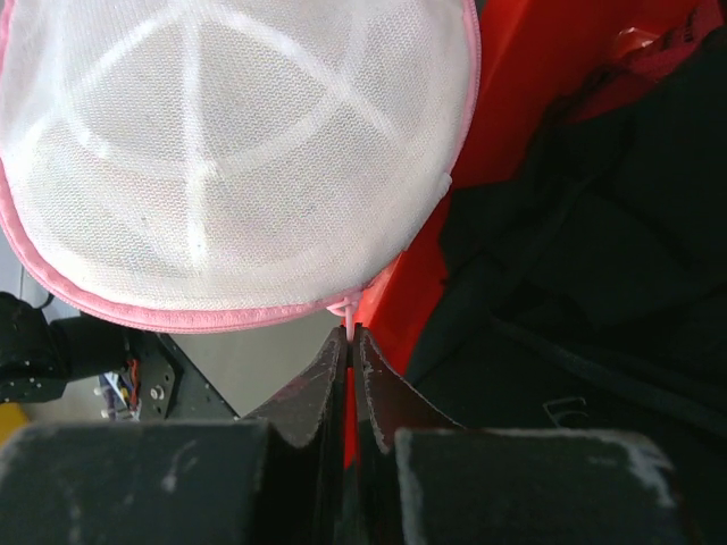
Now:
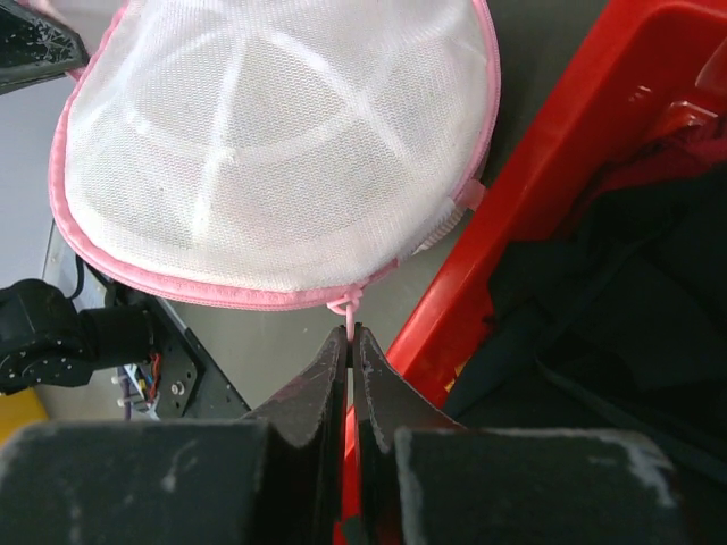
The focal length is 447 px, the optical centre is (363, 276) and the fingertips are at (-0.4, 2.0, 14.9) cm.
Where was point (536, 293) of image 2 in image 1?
[487, 244]
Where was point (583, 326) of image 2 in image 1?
[538, 273]
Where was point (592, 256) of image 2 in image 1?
[541, 196]
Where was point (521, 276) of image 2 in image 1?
[470, 226]
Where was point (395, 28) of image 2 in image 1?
out of view
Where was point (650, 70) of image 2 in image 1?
out of view
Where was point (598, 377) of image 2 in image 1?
[553, 324]
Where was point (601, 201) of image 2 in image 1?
[551, 138]
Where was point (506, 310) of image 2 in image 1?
[458, 265]
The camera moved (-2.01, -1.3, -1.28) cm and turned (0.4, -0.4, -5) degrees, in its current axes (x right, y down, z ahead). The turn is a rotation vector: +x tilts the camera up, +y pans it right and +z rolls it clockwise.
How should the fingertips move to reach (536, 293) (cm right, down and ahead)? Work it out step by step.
Match in image 1: (487, 244)
Lens distortion: small
Without the rotation = (487, 244) rotated by (-0.4, 0.4, 5) degrees = (493, 258)
Parallax in x = 493 - 536 = -43 px
Pixels from centre = 493 - 363 = 130 px
Depth = (focal length · move right - pixels from centre · move ahead) / parallax = (447 · (-2.01) - 130 · (-1.28)) / (-43) = (-898.47 - (-166.4)) / (-43) = -732.07 / (-43) = 17.0 cm
Right of the camera = (x - centre x) · depth / focal length = (536 - 363) · 17.0 / 447 = 6.6 cm
Down from the camera = (y - centre y) · depth / focal length = (293 - 276) · 17.0 / 447 = 0.6 cm
From the fingertips = (right, down, depth) - fingertips = (6.6, 0.6, 17.0) - (-0.4, 2.0, 14.9) = (7.0, -1.4, 2.1) cm
Between the fingers? no
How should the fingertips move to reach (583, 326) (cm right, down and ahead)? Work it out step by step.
Match in image 1: (538, 273)
Lens distortion: small
Without the rotation = (538, 273) rotated by (-0.4, 0.4, 5) degrees = (541, 292)
Parallax in x = 541 - 583 = -42 px
Pixels from centre = 541 - 363 = 178 px
Depth = (focal length · move right - pixels from centre · move ahead) / parallax = (447 · (-2.01) - 178 · (-1.28)) / (-42) = (-898.47 - (-227.84)) / (-42) = -670.63 / (-42) = 16.0 cm
Right of the camera = (x - centre x) · depth / focal length = (583 - 363) · 16.0 / 447 = 7.9 cm
Down from the camera = (y - centre y) · depth / focal length = (326 - 276) · 16.0 / 447 = 1.8 cm
From the fingertips = (right, down, depth) - fingertips = (7.9, 1.8, 16.0) - (-0.4, 2.0, 14.9) = (8.3, -0.2, 1.1) cm
Between the fingers? no
